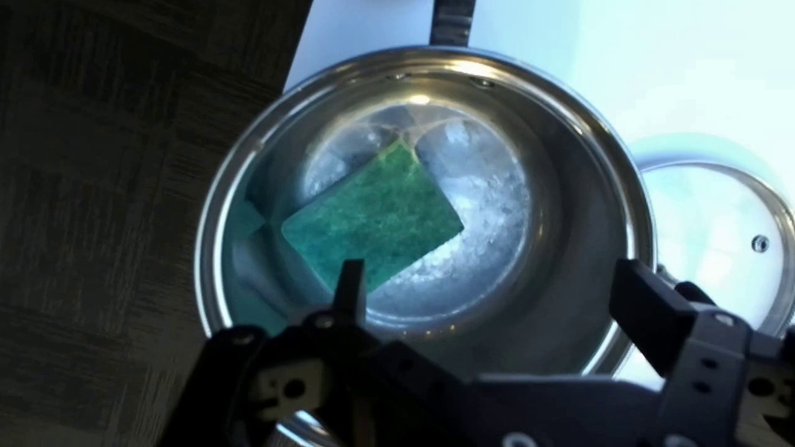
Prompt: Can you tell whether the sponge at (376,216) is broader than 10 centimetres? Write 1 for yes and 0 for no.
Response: 0

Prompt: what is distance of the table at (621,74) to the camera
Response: About 25.2 centimetres from the camera.

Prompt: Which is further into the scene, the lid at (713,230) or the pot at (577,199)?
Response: Looks like the lid.

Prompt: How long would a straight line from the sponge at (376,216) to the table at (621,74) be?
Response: approx 15.6 centimetres

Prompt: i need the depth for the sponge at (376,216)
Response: 25.0 centimetres or so.

